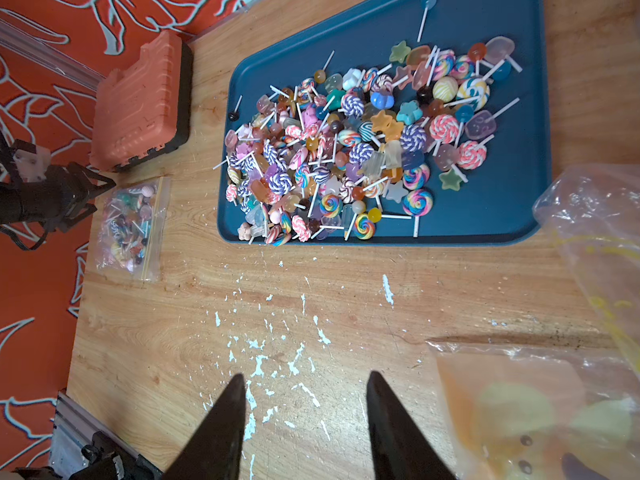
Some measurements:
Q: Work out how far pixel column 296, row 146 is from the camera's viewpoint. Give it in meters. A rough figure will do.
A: 0.32 meters
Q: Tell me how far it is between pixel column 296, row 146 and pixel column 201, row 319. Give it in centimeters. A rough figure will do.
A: 29 centimeters
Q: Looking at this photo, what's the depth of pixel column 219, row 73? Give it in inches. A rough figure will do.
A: 18 inches
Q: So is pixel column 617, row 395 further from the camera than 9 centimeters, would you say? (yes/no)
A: yes
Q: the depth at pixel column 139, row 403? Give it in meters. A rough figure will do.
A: 0.46 meters
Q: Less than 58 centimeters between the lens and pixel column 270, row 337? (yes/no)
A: yes
